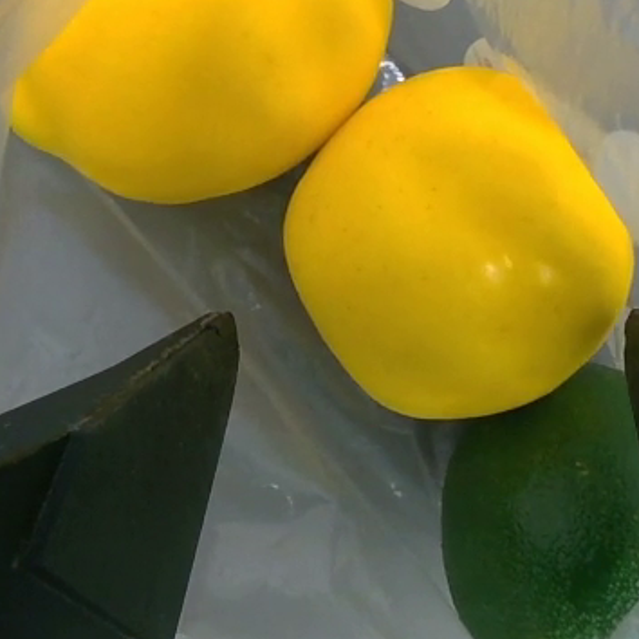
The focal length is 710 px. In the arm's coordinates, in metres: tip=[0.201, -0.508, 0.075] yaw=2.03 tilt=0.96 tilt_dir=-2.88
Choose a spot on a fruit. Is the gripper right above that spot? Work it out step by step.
Fruit: pixel (459, 253)
Spot straight below the gripper: (427, 328)
Gap right in the picture ≈ 0.004 m
Gap up in the picture ≈ 0.015 m
Picture right, in the arm's axes = (cos(yaw), sin(yaw)) = (cos(2.03), sin(2.03)) = (-0.443, 0.896)
Picture up, in the arm's axes = (-sin(yaw), cos(yaw)) = (-0.896, -0.443)
Move = gap right × picture right + gap up × picture up = 0.004 × (-0.443, 0.896) + 0.015 × (-0.896, -0.443) = (-0.015, -0.003) m
New position = tip + move = (0.201, -0.508) + (-0.015, -0.003) = (0.186, -0.511) m
Distance to move = √((-0.015)² + (-0.003)²) = 0.015 m
Lined up (within 0.02 m)? 0.015 < 0.02, so yes
